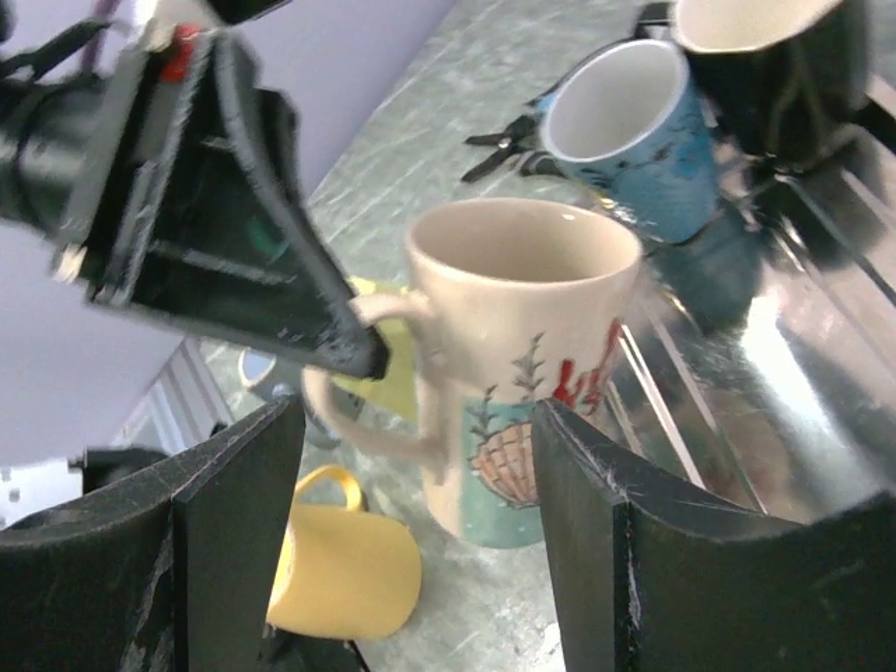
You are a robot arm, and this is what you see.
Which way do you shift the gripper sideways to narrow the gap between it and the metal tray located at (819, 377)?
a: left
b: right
b
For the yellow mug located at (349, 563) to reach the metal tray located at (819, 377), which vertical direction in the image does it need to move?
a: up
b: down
a
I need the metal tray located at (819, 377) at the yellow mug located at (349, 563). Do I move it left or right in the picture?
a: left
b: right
a
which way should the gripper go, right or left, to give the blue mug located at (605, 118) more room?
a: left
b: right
a
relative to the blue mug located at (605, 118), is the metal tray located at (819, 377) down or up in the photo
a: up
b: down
b
